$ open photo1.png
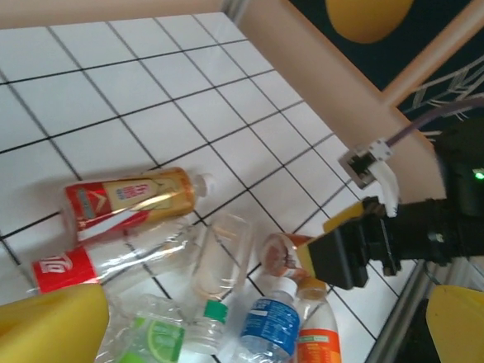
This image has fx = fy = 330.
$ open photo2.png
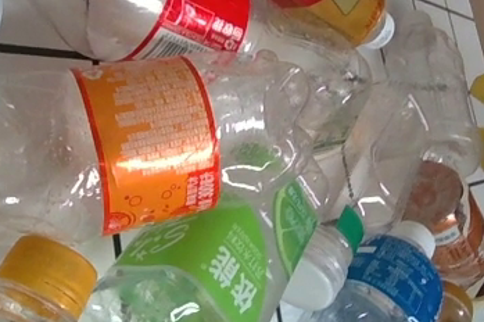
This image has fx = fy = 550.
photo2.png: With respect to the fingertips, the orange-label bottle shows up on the left side of the frame.
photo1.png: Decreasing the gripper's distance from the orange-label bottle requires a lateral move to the right.
